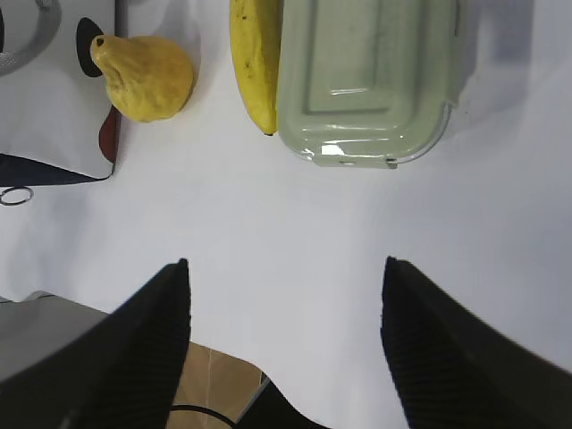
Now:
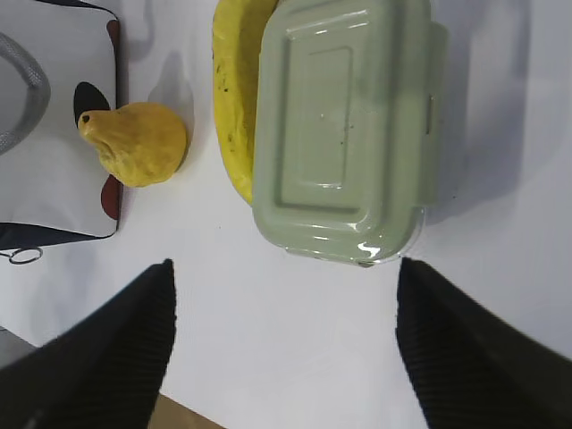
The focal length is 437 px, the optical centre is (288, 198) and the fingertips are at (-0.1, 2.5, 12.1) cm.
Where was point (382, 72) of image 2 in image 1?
out of view
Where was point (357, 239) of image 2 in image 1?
[387, 137]
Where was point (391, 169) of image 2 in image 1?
[421, 68]
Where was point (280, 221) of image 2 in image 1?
[307, 129]
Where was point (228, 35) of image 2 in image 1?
out of view
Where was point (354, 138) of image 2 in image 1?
[385, 44]
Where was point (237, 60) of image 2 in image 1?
out of view
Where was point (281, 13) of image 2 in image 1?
out of view
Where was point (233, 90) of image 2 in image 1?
[252, 17]
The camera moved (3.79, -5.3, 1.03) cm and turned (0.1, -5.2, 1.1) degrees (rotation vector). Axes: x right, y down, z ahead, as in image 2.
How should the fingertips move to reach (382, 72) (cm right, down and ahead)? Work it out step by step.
In image 1: out of view, so can't triangulate
Depth ≈ 20.9 cm
Right of the camera = (x - centre x) * depth / focal length = (382 - 288) * 20.9 / 437 = 4.5 cm
Down from the camera = (y - centre y) * depth / focal length = (72 - 198) * 20.9 / 437 = -6.0 cm
From the fingertips = (right, down, depth) - fingertips = (4.5, -6.0, 20.9) - (-0.1, 2.5, 12.1) = (4.6, -8.5, 8.8) cm
Between the fingers? no
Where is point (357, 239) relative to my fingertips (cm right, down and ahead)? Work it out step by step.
In image 1: (387, 137)
Lens distortion: small
Corrected for the turn = (387, 137) rotated by (-0.1, 5.2, -1.1) degrees = (428, 134)
Disparity in y = 134 - 239 = -105 px
Pixels from centre = 134 - 198 = -64 px
Depth = (focal length * move down - pixels from centre * move ahead) / disparity = (437 * (-5.3) - (-64) * 1.03) / (-105) = (-2316.1 - (-65.92)) / (-105) = -2250.18 / (-105) = 21.4 cm
Right of the camera = (x - centre x) * depth / focal length = (357 - 288) * 21.4 / 437 = 3.4 cm
Down from the camera = (y - centre y) * depth / focal length = (239 - 198) * 21.4 / 437 = 2.0 cm
From the fingertips = (right, down, depth) - fingertips = (3.4, 2.0, 21.4) - (-0.1, 2.5, 12.1) = (3.5, -0.5, 9.3) cm
Between the fingers? no
